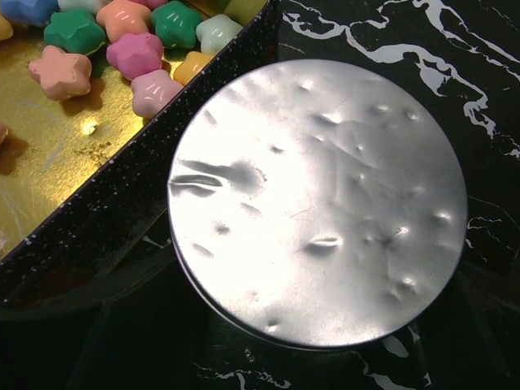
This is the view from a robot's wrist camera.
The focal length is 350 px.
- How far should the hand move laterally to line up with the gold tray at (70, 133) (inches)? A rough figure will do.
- Roughly 4 inches left for the gold tray at (70, 133).
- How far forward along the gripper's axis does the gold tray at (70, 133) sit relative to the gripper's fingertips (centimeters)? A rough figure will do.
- Looks like 4 centimeters.
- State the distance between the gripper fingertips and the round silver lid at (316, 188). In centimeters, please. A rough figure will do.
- That's about 6 centimeters.
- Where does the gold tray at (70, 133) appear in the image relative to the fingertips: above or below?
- The gold tray at (70, 133) appears above the fingertips in the image.
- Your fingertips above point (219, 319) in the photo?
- Yes.
